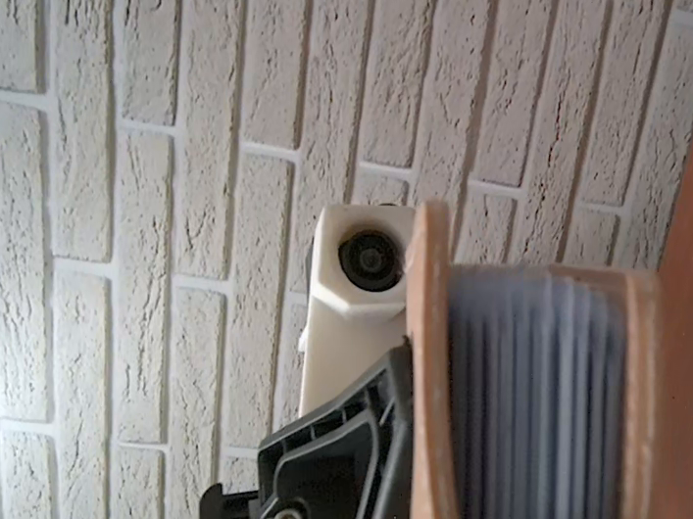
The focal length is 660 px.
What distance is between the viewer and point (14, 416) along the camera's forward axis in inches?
25.80

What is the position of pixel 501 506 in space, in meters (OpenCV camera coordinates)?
(0.017, 0.026, 0.072)

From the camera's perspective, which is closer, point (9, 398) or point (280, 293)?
point (280, 293)

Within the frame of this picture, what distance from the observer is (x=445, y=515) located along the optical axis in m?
0.072

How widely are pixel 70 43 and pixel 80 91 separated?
1.25 inches

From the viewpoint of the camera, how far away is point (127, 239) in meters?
0.598

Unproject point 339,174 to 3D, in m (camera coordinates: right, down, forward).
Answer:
(0.000, -0.062, 0.556)

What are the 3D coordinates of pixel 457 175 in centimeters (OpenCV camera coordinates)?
(9.3, -6.4, 54.0)

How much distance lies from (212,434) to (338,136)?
0.894 ft

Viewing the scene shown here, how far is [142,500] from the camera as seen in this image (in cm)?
65.9

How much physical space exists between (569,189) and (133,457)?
442 millimetres

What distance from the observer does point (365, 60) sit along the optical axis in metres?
0.534

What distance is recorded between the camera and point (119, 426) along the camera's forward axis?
642mm

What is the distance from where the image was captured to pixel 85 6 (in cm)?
56.0

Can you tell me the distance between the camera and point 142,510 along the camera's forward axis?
26.03 inches

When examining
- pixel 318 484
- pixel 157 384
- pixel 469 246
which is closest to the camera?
pixel 318 484

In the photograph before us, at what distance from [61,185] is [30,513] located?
0.287 meters

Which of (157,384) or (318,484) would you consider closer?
(318,484)

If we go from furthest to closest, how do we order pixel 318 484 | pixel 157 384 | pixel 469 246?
1. pixel 157 384
2. pixel 469 246
3. pixel 318 484

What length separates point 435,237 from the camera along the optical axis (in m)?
0.079

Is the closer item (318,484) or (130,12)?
(318,484)

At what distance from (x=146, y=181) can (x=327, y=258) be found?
0.373 meters

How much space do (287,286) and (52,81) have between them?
0.716 ft
